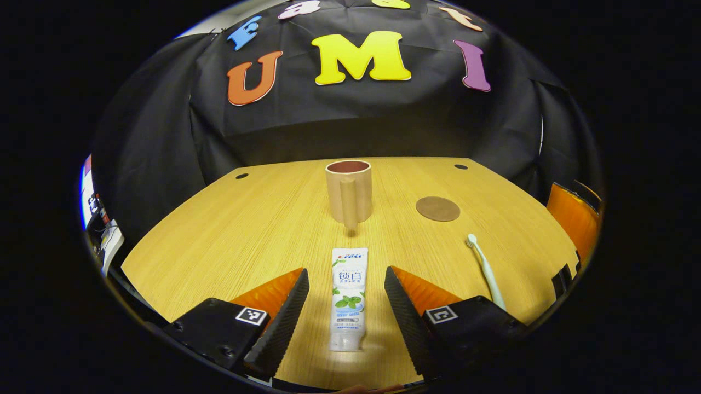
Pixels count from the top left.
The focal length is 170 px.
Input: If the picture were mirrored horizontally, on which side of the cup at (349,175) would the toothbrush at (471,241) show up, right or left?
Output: Left
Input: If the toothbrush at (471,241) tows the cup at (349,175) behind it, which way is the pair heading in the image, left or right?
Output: Right
